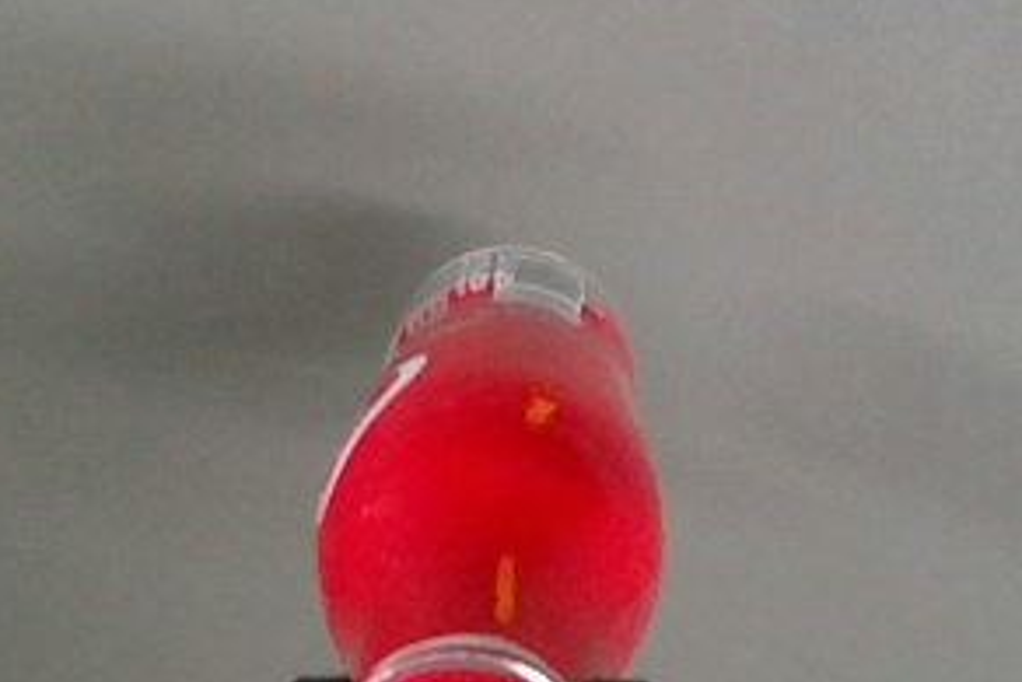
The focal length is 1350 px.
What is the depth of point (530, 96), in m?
0.413
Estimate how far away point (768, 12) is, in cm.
40.2
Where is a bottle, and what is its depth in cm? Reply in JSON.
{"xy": [495, 501], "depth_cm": 17.0}
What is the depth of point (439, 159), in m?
0.421
